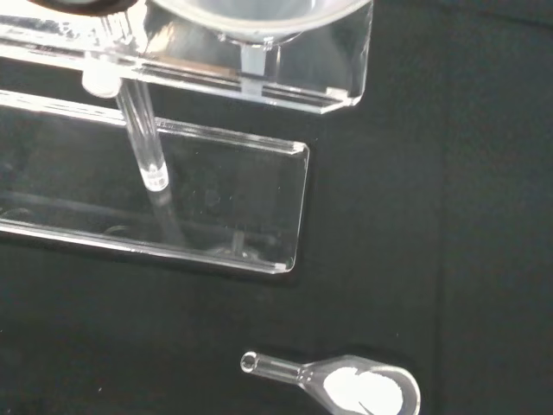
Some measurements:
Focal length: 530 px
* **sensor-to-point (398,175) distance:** 15 in
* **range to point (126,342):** 13 in
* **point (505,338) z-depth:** 14 in
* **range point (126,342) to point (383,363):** 6 in
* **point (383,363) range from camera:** 13 in
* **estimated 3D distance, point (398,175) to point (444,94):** 3 in
